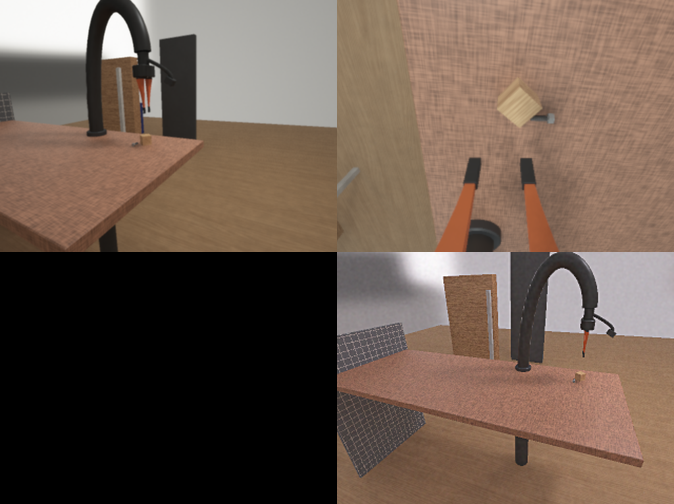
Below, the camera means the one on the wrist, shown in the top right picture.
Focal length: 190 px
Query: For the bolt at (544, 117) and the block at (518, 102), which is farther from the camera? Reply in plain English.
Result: Between the block at (518, 102) and the bolt at (544, 117), the one that lies farther from the camera is the bolt.
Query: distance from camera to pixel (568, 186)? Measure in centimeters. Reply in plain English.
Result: The distance between the lens and pixel (568, 186) is 32.0 centimeters.
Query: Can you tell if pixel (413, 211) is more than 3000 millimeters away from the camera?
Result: nope
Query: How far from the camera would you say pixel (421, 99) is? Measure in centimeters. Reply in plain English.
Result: Pixel (421, 99) has a depth from the camera of 23.7 centimeters.
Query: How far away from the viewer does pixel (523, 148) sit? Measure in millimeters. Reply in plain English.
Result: Pixel (523, 148) appears at a camera distance of 276 millimeters.
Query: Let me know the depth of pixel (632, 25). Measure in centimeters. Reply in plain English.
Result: From the viewpoint of this photo, pixel (632, 25) is 19.1 centimeters away.
